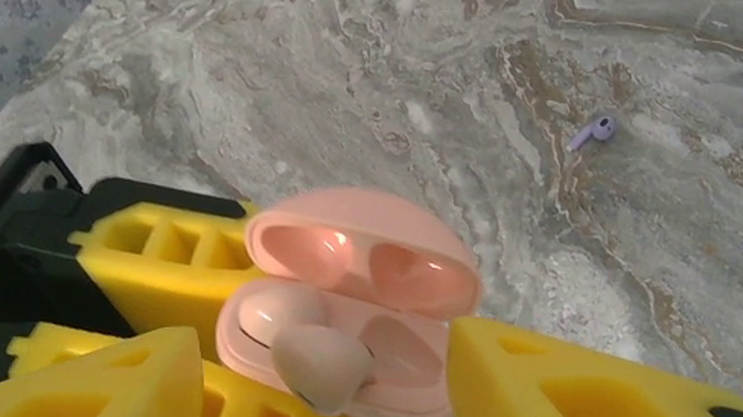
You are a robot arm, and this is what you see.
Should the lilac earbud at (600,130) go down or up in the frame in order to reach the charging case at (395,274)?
down
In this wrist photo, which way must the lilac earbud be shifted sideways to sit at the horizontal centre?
left
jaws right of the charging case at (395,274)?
nope
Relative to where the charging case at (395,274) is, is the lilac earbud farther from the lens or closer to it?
farther
